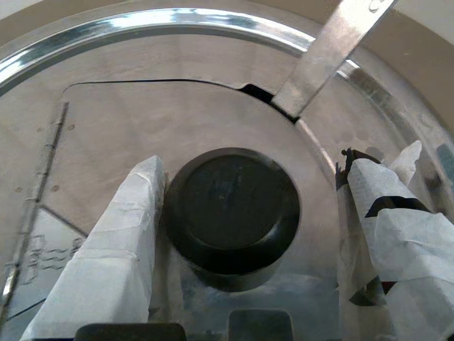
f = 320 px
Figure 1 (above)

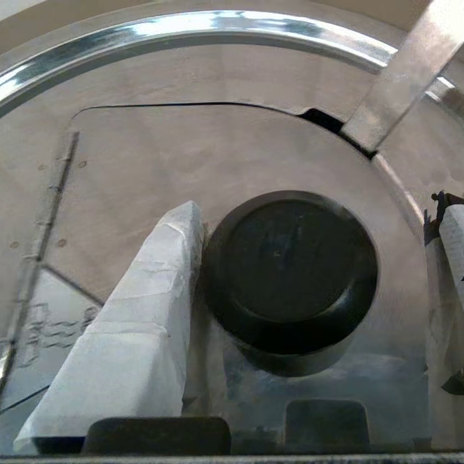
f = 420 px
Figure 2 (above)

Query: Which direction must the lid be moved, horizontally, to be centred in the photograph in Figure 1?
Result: right
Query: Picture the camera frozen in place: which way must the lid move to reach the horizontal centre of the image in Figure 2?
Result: right
